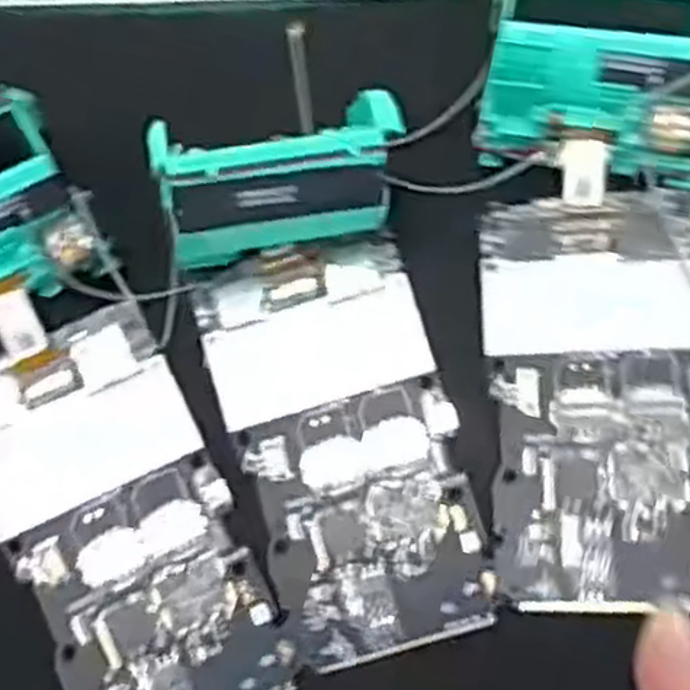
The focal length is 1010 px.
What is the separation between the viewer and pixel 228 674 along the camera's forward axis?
0.294 meters

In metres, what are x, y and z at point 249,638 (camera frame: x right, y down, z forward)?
(-0.029, 0.088, 0.298)

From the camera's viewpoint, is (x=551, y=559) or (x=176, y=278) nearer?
(x=551, y=559)

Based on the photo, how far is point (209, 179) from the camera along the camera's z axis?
27.6cm

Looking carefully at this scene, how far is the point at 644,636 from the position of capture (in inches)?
10.25

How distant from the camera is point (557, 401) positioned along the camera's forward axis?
12.14 inches

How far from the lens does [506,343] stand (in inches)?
12.57

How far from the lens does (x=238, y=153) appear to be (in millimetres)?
277

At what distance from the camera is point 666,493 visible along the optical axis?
296 millimetres

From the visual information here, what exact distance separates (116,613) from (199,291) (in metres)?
0.103

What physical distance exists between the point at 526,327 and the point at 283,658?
12.6 cm

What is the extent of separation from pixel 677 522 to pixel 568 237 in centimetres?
9.4

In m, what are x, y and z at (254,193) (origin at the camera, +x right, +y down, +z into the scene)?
(-0.025, -0.042, 0.283)

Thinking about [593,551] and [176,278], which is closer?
[593,551]

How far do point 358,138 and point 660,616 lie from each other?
15.1 cm

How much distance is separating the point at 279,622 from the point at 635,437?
119mm

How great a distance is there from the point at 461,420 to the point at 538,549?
0.146 feet

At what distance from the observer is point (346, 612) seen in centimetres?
30.1

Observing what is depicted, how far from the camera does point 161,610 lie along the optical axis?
297mm

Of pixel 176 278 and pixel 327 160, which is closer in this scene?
pixel 327 160

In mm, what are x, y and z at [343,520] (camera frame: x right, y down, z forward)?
(-1, 54, 307)
